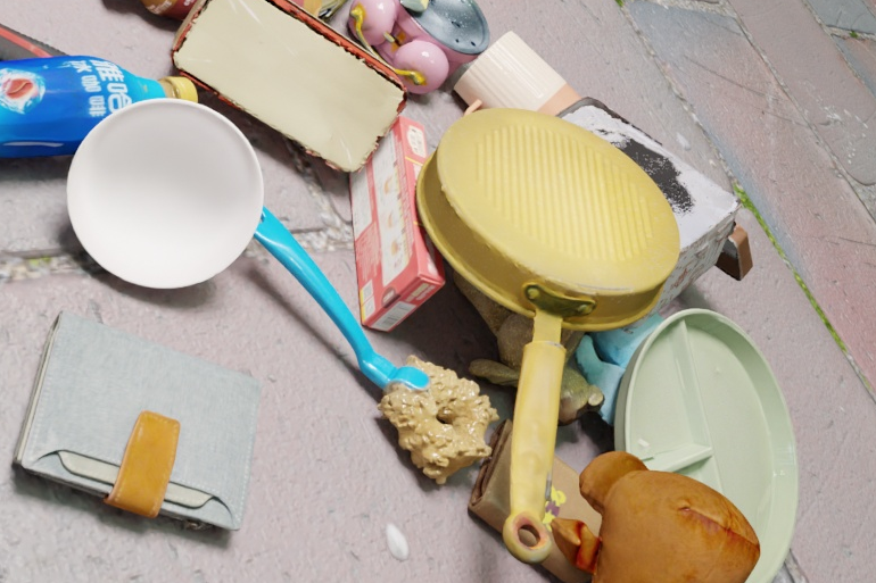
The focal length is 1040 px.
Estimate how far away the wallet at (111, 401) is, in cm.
58.8
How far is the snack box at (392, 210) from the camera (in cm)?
78.3
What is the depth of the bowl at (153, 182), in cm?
66.6
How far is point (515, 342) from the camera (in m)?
0.783
